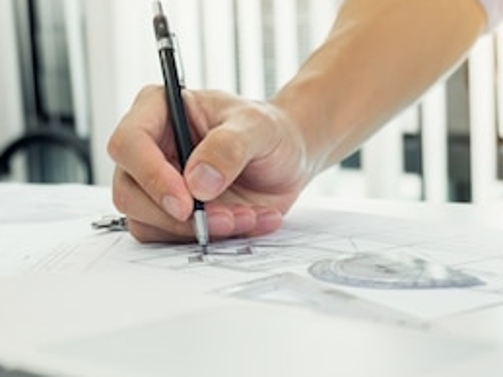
Please tell me the depth of the pen at pixel (177, 109) as seen from the camera.
Its depth is about 101.8 centimeters.
Measure the pen at pixel (177, 109) for me, longest side.
It's about 14.0 centimeters long.
